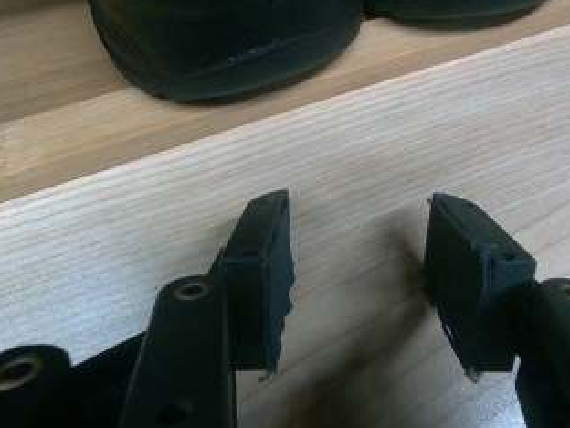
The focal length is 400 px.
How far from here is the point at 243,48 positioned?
0.349ft

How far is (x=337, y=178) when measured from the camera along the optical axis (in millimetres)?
122

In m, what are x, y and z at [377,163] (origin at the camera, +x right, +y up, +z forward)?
(0.030, 0.016, 0.124)

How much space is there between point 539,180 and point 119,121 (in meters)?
0.13

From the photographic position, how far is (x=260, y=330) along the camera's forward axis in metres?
0.07

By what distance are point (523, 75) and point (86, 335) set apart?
16.4cm

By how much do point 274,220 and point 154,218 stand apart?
0.170 ft

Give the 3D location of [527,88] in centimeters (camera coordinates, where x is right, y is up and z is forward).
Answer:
(8.8, 4.5, 13.5)

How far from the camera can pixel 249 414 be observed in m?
0.09

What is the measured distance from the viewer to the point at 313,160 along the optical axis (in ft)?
0.41

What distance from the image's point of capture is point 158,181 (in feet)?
0.41

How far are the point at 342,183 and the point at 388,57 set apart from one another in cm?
5.1

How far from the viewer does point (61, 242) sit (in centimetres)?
11.8

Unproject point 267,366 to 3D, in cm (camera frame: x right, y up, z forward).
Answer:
(-0.3, -2.8, 7.4)

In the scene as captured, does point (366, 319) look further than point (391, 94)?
No

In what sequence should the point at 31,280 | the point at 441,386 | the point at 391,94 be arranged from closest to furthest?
the point at 441,386, the point at 31,280, the point at 391,94

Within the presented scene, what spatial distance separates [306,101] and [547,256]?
0.09m

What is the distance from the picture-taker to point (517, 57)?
142 millimetres

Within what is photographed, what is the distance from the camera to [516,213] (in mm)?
113

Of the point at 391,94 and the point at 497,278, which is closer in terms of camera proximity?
the point at 497,278

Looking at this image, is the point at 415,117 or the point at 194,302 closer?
the point at 194,302

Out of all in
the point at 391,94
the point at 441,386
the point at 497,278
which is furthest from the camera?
the point at 391,94
